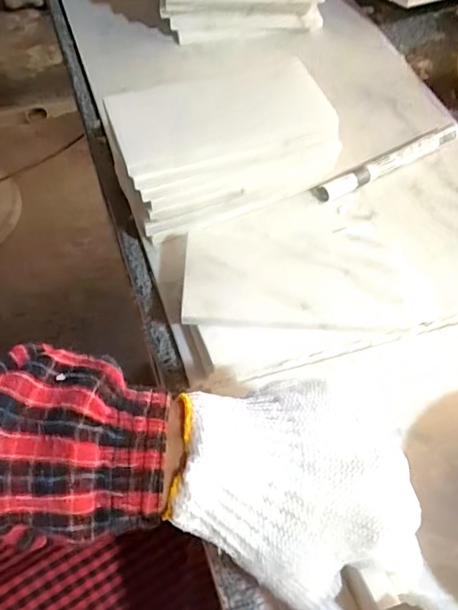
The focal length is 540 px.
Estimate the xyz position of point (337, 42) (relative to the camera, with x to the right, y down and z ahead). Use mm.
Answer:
(106, -259, 564)

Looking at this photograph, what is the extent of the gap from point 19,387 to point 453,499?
25.6 cm

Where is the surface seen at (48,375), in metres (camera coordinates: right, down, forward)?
(-0.078, 0.031, 0.225)

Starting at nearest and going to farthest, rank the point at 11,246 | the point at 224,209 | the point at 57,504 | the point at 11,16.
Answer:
the point at 57,504
the point at 224,209
the point at 11,246
the point at 11,16

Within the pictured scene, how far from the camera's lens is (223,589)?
0.301 metres

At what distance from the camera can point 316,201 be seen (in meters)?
0.443

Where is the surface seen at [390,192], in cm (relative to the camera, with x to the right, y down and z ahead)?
(13.0, -9.0, 45.6)

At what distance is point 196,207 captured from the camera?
401mm

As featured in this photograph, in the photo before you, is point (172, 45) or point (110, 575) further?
point (172, 45)

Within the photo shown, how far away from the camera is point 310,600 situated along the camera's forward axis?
230 millimetres

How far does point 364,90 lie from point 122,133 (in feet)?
0.874

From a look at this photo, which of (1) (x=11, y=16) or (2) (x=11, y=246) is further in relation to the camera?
(1) (x=11, y=16)

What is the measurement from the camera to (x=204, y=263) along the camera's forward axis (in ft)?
1.221

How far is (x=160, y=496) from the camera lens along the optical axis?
20.8cm

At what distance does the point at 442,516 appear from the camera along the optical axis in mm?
315

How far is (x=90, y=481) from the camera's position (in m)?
0.205

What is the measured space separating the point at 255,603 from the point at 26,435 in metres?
0.170

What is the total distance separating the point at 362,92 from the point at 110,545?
469 millimetres

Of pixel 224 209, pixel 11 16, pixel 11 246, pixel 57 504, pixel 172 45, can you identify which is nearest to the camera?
pixel 57 504

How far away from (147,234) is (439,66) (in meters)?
0.359

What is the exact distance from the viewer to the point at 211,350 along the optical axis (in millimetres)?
360

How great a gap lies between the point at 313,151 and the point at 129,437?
273mm

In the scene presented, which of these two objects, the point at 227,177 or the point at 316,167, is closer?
the point at 227,177
